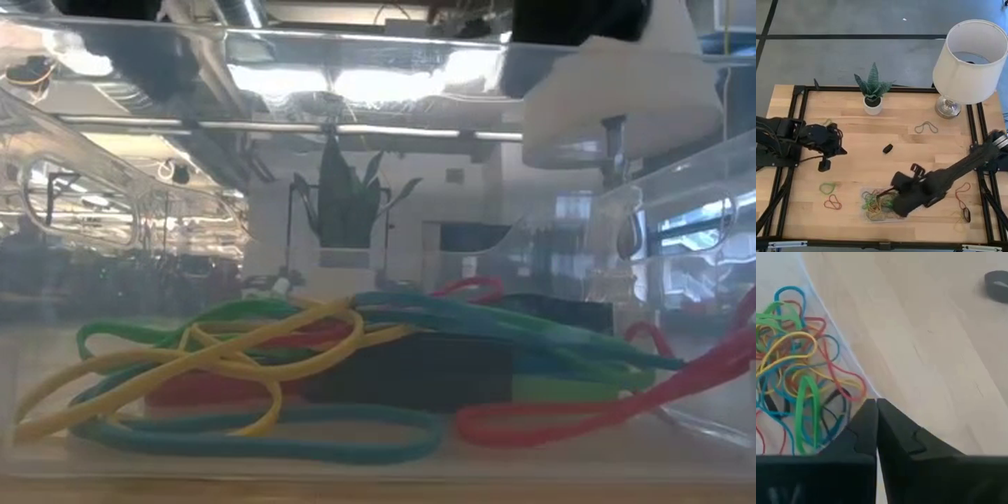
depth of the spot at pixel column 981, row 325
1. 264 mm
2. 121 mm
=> 1.
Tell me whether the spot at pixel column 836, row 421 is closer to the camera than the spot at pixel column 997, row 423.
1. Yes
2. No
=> 1.
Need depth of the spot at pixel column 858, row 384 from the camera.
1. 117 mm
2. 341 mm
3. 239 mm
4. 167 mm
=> 3.
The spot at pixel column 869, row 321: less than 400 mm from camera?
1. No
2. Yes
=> 2.
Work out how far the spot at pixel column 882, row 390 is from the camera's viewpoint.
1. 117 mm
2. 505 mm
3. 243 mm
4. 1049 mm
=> 3.
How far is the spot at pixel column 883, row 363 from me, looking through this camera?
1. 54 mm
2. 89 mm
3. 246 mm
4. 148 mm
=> 3.
